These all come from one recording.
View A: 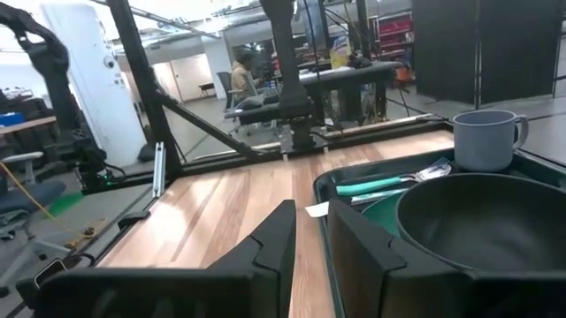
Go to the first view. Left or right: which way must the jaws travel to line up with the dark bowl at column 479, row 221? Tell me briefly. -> Right, as far as I can tell.
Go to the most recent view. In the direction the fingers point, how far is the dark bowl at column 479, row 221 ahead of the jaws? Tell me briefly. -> About 168 mm.
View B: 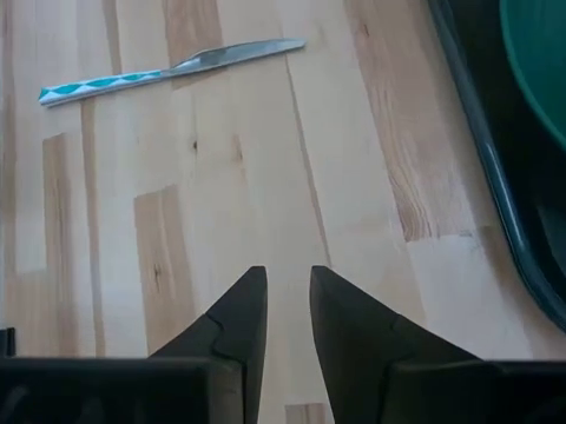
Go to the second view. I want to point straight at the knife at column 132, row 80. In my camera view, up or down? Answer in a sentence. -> Head up to aim at the knife at column 132, row 80.
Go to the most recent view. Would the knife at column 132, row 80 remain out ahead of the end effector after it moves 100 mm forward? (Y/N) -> Y
